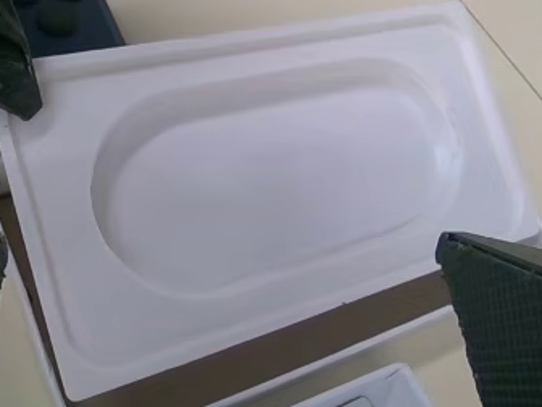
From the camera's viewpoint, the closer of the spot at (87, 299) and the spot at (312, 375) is the spot at (87, 299).
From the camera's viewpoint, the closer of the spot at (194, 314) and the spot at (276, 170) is the spot at (194, 314).
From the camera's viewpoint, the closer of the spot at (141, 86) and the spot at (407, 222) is the spot at (141, 86).
